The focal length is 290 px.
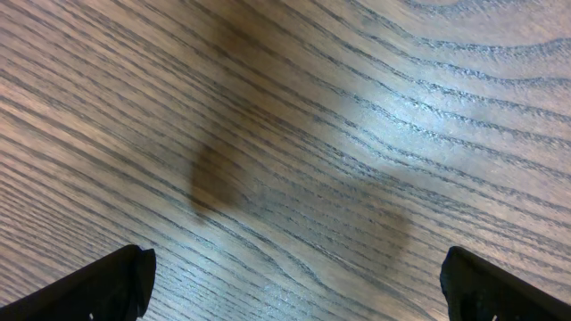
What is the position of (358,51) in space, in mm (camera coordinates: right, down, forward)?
(26, -39, 103)

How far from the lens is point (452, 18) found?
0.326 ft

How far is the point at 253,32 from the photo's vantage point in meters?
0.103

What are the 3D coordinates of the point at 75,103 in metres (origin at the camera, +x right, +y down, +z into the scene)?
(-0.083, -0.023, 0.112)

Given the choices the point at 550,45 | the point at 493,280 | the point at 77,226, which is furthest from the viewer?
the point at 77,226

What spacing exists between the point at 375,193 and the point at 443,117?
0.124 feet

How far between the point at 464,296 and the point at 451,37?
0.278ft

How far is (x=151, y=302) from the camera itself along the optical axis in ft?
0.425

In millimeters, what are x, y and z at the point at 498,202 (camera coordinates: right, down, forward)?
(83, 16, 112)

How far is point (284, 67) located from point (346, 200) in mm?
56

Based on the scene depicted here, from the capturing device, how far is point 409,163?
0.362 feet

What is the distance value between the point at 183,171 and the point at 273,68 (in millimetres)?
54

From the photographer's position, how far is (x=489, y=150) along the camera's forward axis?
0.108 m

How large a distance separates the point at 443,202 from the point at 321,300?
65 millimetres

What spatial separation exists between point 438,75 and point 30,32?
5.95 inches

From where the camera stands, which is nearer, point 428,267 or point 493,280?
point 493,280

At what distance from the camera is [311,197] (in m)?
0.115

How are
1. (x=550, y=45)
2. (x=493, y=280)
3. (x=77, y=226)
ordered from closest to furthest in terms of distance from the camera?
1. (x=493, y=280)
2. (x=550, y=45)
3. (x=77, y=226)

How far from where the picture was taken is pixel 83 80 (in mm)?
110

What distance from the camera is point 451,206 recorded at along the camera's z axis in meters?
0.113

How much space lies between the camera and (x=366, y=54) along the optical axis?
0.103 m
